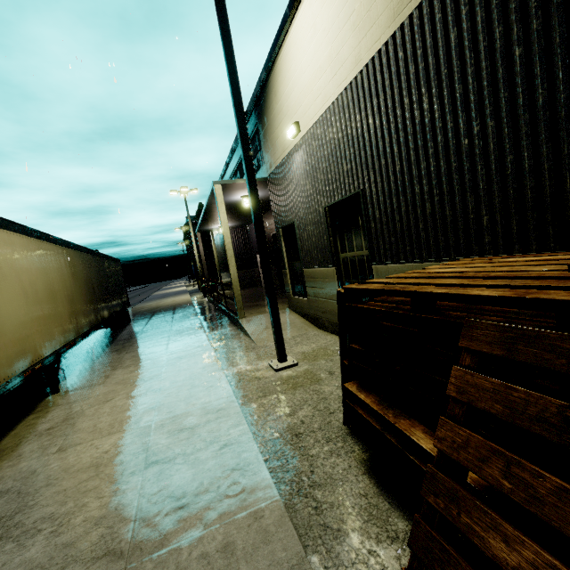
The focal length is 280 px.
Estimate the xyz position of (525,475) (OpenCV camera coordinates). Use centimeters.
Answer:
(106, 84, 125)

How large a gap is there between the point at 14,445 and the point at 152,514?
334 centimetres

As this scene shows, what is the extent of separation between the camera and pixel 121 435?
13.3 feet

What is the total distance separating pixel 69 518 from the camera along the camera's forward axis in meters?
2.72

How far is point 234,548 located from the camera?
2.16 m

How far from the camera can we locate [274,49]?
7754 millimetres

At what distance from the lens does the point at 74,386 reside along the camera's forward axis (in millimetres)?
6531

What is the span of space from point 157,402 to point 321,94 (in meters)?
7.11

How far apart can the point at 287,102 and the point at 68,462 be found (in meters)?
8.96

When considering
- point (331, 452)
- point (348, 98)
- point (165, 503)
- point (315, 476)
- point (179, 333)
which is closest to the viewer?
point (165, 503)

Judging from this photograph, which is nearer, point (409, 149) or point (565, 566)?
point (565, 566)

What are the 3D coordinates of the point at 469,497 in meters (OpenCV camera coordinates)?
(0.92, 1.06, 1.42)

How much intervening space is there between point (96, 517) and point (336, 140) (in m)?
6.96

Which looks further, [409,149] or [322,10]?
[322,10]

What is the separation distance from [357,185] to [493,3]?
2992mm

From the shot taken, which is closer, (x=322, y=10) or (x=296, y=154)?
(x=322, y=10)

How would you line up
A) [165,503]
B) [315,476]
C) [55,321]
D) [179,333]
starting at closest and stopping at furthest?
[165,503], [315,476], [55,321], [179,333]

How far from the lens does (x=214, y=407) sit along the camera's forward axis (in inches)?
175

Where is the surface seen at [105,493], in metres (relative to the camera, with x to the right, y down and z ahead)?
(-1.87, 2.17, 2.97)

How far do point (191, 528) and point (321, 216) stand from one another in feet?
21.2

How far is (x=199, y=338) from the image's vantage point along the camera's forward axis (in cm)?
919

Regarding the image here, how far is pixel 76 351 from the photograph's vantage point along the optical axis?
34.5 feet

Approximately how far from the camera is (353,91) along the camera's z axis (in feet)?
17.6
